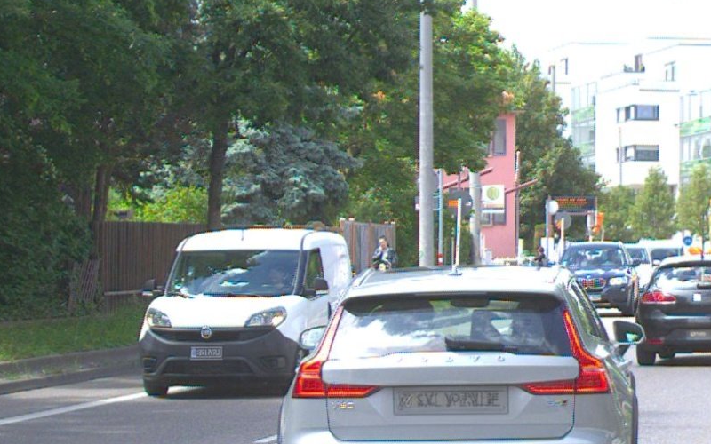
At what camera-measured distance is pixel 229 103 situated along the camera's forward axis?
49.7 metres

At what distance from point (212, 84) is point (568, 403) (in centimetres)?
3599

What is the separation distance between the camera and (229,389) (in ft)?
109

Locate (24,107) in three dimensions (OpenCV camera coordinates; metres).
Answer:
(-5.14, -1.76, 47.51)

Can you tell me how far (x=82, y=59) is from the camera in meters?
50.5

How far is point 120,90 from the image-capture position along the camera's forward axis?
50411 mm

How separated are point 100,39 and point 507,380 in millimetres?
33012

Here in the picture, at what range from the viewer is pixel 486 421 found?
1484 cm

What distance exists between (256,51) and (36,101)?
12.7 feet

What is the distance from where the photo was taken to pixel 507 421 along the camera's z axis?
48.5ft

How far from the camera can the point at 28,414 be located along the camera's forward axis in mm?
29058

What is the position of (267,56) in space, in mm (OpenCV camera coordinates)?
(-1453, -2703, 50105)

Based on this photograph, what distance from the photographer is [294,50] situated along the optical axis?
48.7m

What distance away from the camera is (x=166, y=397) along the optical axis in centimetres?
3242

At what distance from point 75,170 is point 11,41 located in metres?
10.6

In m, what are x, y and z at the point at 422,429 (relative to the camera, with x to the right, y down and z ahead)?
(0.32, 1.00, 14.76)
